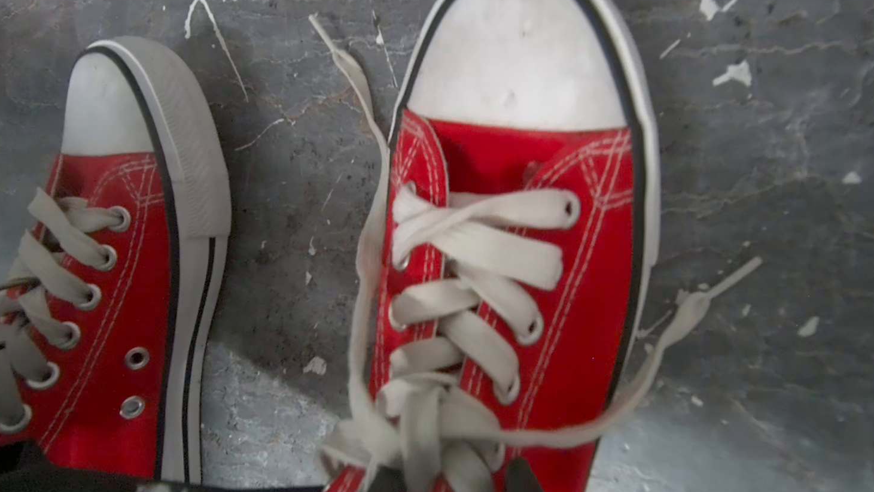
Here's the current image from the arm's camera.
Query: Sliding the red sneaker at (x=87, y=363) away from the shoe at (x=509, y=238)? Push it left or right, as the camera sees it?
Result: left
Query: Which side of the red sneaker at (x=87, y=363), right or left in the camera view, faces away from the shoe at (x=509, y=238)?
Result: left
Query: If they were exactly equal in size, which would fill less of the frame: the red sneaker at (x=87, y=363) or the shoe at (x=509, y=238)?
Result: the red sneaker
